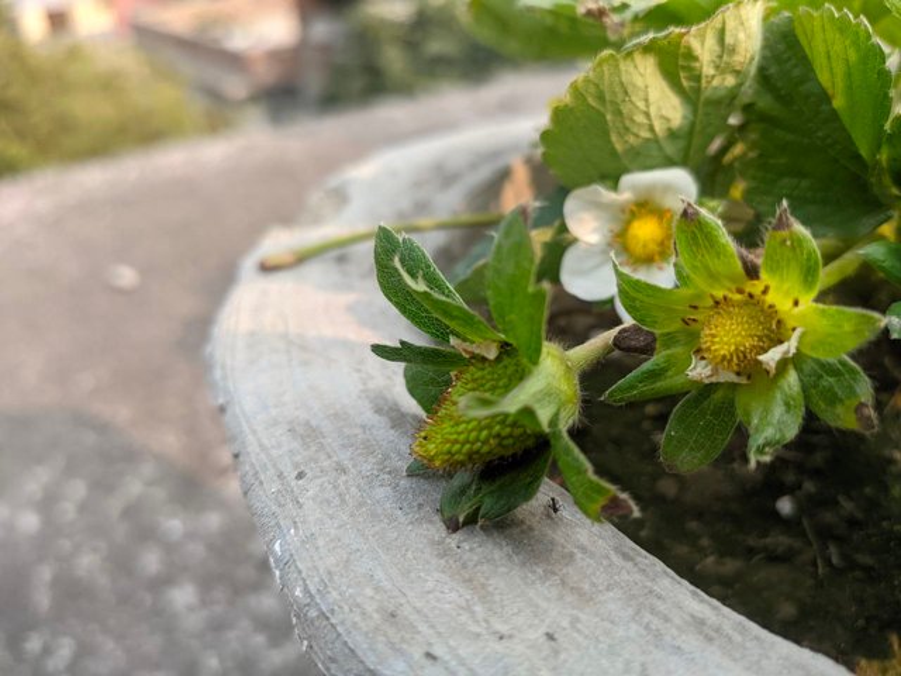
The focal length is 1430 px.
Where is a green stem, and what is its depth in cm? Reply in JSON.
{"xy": [369, 234], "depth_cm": 24.0}
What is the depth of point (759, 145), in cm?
18.5
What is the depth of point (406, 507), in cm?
16.0
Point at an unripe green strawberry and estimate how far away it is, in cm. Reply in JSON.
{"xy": [493, 430], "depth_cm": 15.1}
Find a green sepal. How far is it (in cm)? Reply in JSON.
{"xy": [517, 289], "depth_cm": 14.5}
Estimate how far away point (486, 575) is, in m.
0.150
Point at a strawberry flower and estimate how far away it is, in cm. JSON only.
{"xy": [746, 342], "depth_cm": 15.3}
